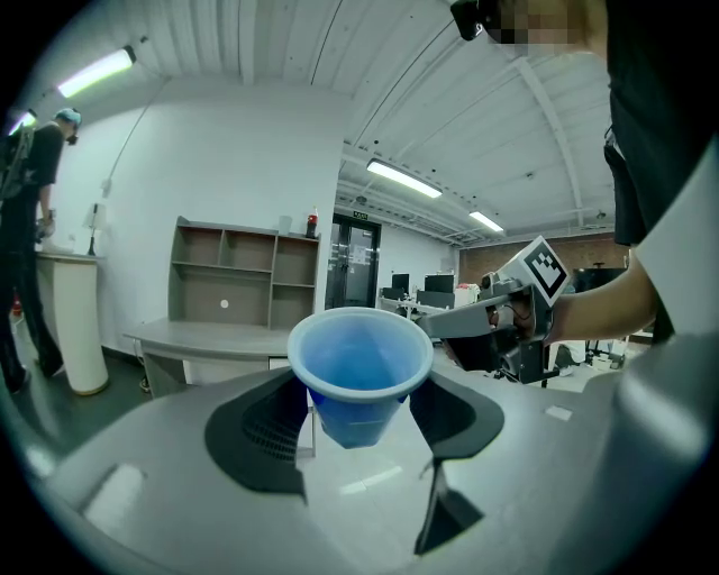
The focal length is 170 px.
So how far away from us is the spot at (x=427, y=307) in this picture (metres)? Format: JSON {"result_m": 2.657}
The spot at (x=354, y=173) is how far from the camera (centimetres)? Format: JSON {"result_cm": 255.4}
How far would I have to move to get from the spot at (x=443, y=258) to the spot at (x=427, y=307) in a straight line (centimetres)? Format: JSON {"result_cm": 311.5}
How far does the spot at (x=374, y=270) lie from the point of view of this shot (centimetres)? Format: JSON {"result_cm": 421.8}
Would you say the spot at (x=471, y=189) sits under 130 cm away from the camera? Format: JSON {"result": false}
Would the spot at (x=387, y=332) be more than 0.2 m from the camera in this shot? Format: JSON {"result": false}
